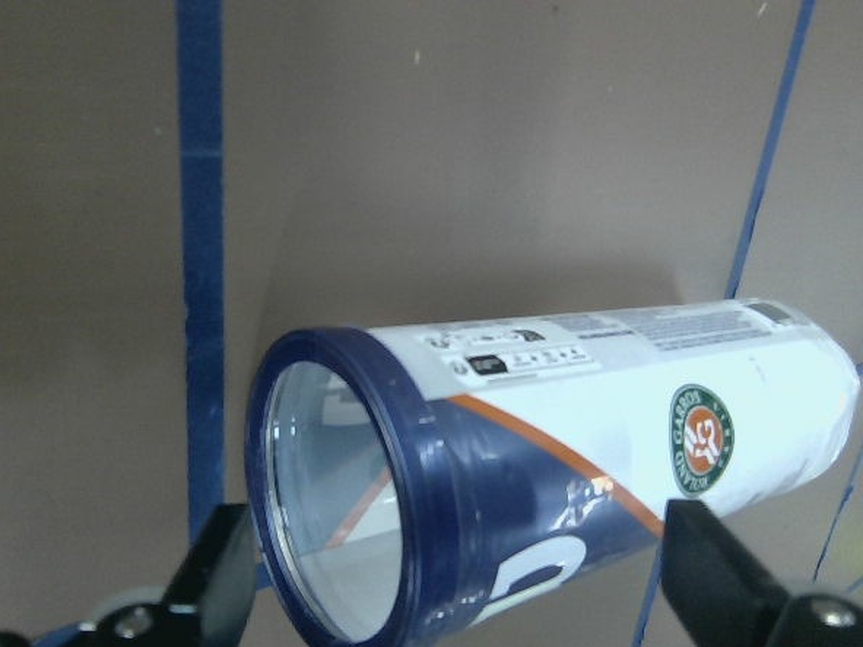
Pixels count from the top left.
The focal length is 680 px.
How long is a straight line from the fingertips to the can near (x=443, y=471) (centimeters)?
About 3.2 centimeters from the can near (x=443, y=471).
